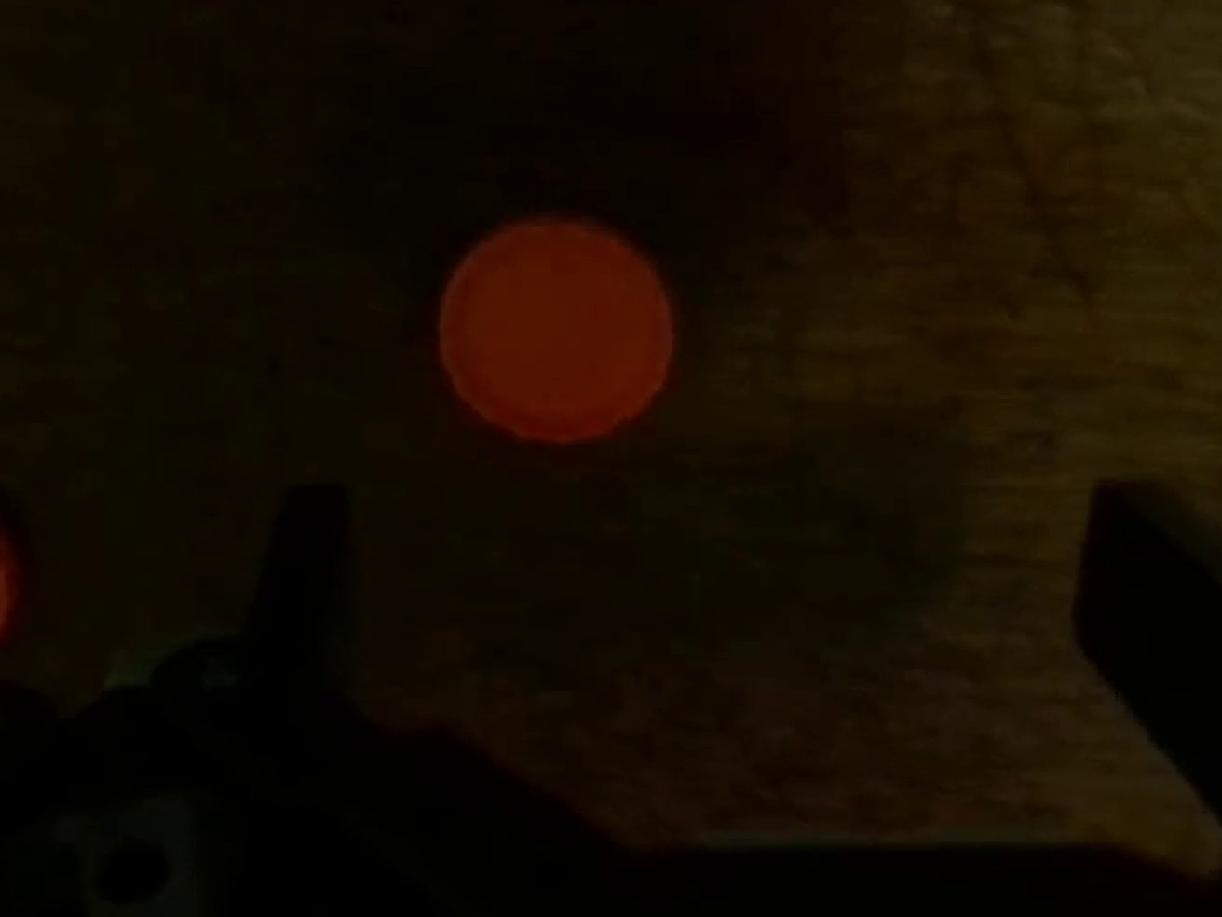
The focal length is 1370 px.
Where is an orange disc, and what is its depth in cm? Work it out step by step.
Position in the image: (557, 327)
Opposite edges: (440, 330), (673, 330)
Size in pixels = 673 - 440 = 233 px
Actual size ≈ 3.1 cm
Depth = focal length · actual size / size in pixels = 1370 · 3.1 / 233 = 18.2 cm
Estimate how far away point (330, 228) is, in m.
0.186
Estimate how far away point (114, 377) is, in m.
0.199
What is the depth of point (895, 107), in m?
0.170
